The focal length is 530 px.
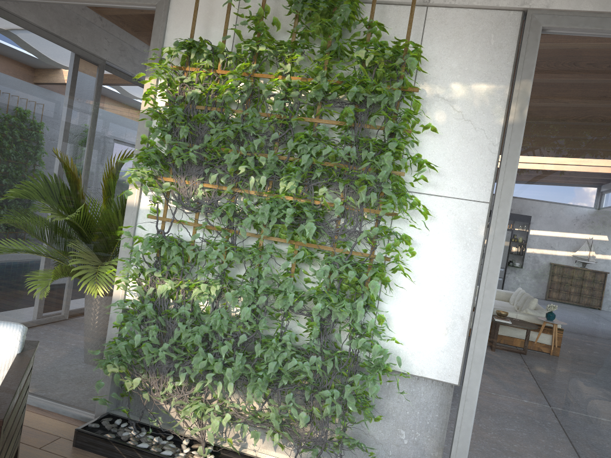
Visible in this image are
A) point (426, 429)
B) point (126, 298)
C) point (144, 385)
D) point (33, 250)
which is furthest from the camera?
point (33, 250)

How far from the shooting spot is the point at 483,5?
265 centimetres

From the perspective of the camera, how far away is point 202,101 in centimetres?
296

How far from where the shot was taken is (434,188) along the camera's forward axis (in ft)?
8.97

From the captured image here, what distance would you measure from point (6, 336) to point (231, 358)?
3.56ft

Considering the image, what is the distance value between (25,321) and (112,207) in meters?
0.98

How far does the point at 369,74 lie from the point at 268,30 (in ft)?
2.00

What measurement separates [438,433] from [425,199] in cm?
123

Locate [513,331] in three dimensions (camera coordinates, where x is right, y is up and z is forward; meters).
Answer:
(1.04, -0.51, 2.64)

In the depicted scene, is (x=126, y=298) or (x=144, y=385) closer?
(x=144, y=385)

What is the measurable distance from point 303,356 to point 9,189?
7.41 feet

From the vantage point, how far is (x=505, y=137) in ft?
8.78

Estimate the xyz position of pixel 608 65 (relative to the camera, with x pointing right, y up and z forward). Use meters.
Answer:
(1.46, 0.79, 2.54)

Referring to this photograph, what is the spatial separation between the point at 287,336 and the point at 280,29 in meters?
1.69

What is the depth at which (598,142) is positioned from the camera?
255 centimetres

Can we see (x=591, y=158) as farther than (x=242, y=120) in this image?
No

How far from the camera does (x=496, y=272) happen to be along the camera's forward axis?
2630 millimetres

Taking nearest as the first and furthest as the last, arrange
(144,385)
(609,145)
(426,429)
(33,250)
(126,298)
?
1. (609,145)
2. (426,429)
3. (144,385)
4. (126,298)
5. (33,250)

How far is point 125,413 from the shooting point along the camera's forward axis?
3.00 meters

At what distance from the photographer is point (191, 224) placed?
2.94 meters

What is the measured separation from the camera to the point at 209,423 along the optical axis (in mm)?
2900

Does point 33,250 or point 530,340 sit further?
point 33,250

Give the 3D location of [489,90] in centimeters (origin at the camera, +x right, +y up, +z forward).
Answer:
(93, 70, 267)
